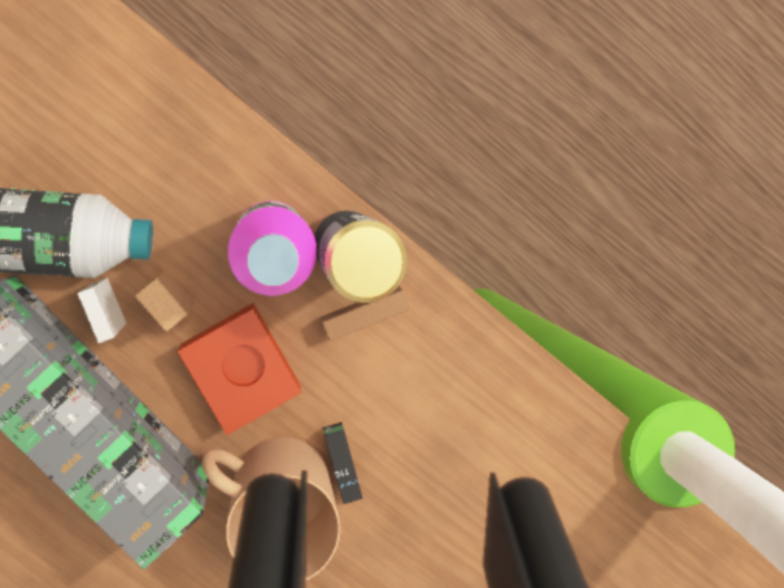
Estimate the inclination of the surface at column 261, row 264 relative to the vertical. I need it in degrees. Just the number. 90
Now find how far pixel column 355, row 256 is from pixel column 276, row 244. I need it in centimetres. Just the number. 6.1
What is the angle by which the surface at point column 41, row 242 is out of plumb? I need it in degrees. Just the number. 82
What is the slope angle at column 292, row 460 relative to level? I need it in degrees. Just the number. 89
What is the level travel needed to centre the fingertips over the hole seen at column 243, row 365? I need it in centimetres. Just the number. 10.2
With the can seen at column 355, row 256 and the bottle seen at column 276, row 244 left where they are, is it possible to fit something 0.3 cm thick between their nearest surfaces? Yes.
